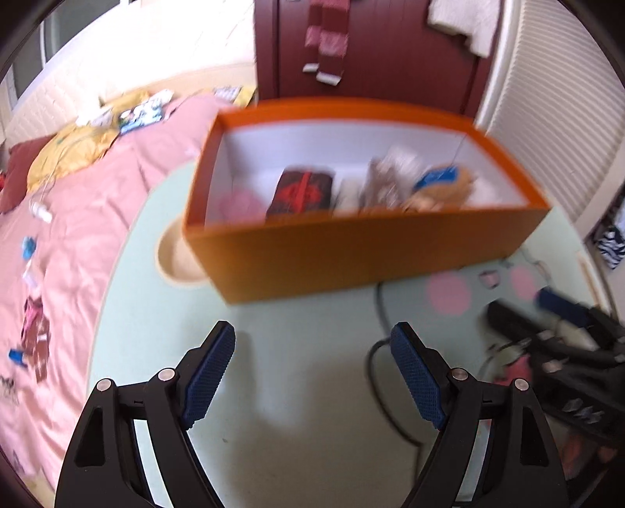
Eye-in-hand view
How far are point (504, 253) and the mint-green table seen at (297, 390) from each other? Don't use digits.
Nineteen centimetres
Work out how far the tan plush toy seen at (441, 185) is from the camera's viewpoint. Don't use digits.
Sixteen centimetres
depth from camera for the mint-green table seen at (297, 390)
Don't use digits.
Eleven centimetres
Say which is nearer to the lens: point (489, 247) or point (418, 233).
Point (418, 233)
In this picture, how far from the camera is the grey-brown packet seen at (385, 180)? Don't use digits.
Fourteen centimetres
